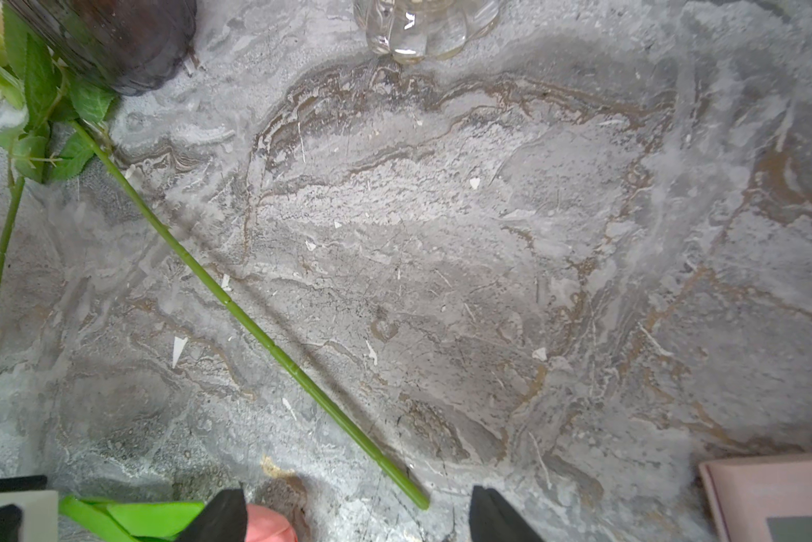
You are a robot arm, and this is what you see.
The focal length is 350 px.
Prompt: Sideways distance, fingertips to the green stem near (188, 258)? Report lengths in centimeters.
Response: left: 10.1 centimeters

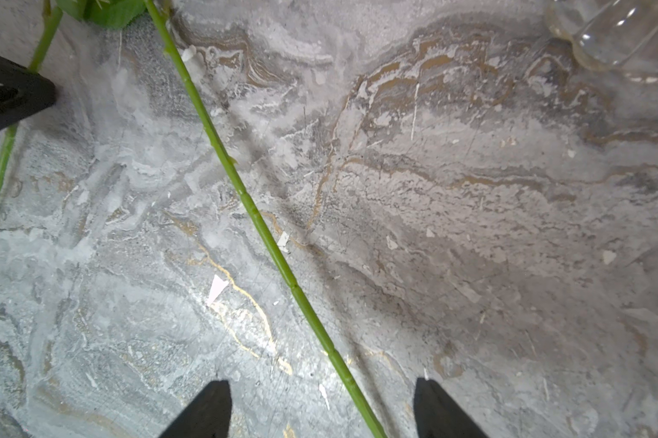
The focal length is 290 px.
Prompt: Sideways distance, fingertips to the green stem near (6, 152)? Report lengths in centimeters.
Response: left: 22.3 centimeters

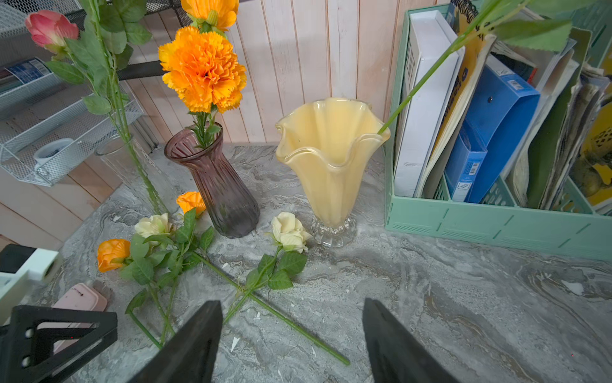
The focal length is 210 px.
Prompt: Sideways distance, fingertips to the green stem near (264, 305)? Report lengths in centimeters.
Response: left: 5.2 centimeters

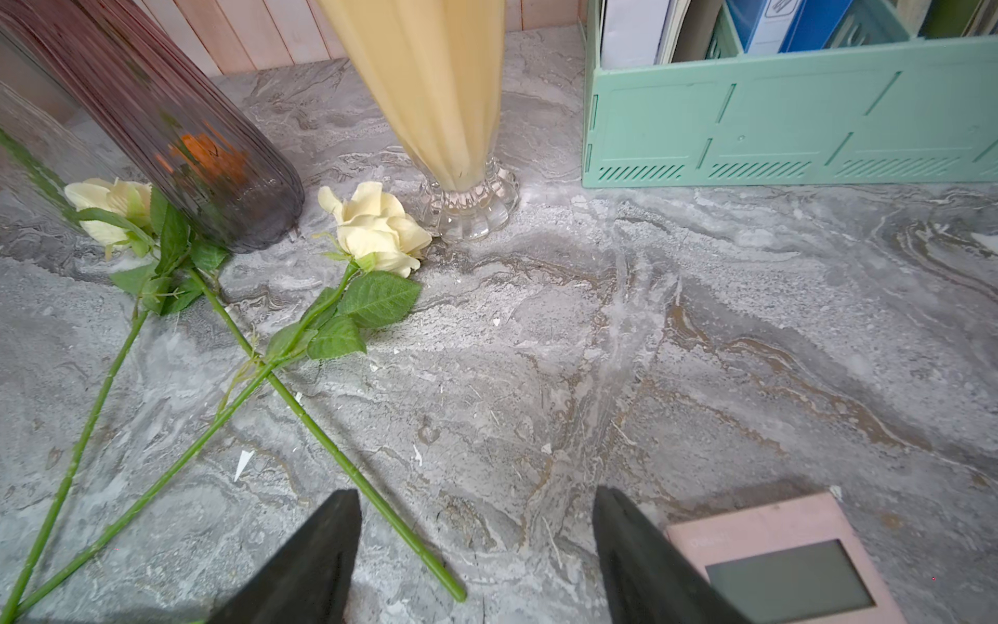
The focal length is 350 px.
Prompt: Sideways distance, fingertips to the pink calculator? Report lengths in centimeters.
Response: right: 13.7 centimeters

